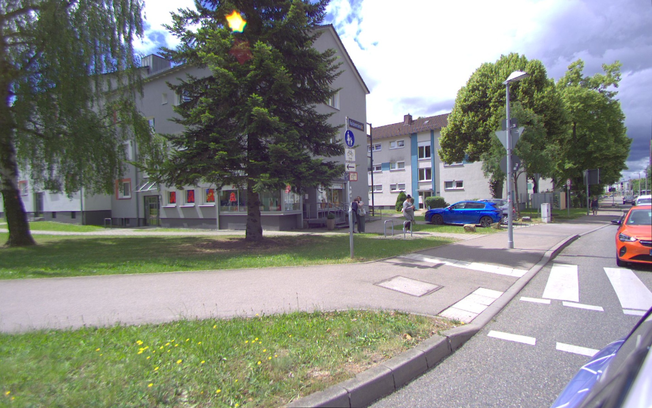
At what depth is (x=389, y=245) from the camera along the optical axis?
10.1 metres

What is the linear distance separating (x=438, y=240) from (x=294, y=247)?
4.96 metres

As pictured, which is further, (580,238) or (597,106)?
(597,106)

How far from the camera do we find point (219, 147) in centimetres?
1007

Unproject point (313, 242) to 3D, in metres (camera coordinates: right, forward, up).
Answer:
(-0.30, 12.06, -1.46)

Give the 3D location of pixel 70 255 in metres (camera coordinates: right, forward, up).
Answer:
(-7.32, 9.84, -1.56)

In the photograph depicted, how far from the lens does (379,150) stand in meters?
44.4

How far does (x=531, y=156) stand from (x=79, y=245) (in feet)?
89.0

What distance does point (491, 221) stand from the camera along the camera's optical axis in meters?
18.7

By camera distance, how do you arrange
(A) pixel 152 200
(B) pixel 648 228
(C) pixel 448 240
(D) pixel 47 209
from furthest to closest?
(D) pixel 47 209 → (A) pixel 152 200 → (C) pixel 448 240 → (B) pixel 648 228

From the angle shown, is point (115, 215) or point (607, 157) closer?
point (115, 215)

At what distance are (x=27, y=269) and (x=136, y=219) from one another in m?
18.3

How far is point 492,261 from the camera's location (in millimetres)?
8222

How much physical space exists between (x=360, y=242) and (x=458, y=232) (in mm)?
6292

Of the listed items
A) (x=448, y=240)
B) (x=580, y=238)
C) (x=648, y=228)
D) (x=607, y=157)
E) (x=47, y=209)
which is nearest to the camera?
(x=648, y=228)

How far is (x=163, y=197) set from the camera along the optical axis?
73.8 feet

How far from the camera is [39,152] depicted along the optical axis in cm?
1302

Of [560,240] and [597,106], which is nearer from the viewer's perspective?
[560,240]

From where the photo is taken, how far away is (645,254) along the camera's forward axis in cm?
757

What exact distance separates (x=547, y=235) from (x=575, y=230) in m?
3.99

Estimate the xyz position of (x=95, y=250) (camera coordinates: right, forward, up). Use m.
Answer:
(-7.51, 11.19, -1.61)

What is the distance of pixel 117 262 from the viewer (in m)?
7.79

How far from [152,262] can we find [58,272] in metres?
1.72
